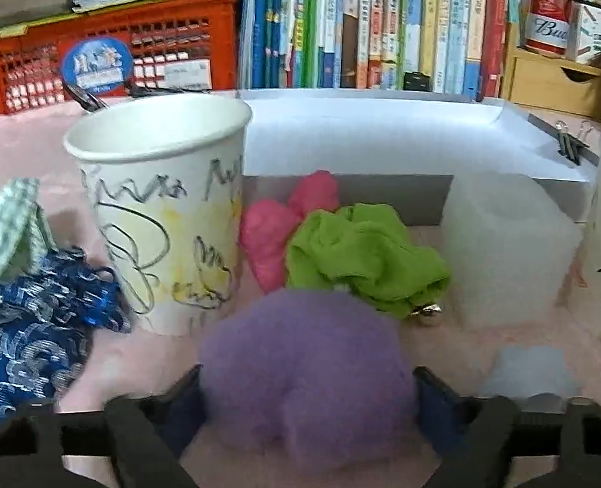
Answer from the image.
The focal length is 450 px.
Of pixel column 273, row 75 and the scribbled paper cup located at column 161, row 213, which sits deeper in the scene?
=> pixel column 273, row 75
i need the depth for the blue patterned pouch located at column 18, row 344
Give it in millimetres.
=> 144 mm
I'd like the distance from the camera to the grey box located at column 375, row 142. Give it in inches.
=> 15.2 in
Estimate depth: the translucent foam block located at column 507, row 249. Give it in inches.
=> 6.6 in
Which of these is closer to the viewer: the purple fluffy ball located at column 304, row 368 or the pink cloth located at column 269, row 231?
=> the purple fluffy ball
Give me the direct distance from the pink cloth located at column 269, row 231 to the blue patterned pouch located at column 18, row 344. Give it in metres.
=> 0.115 m
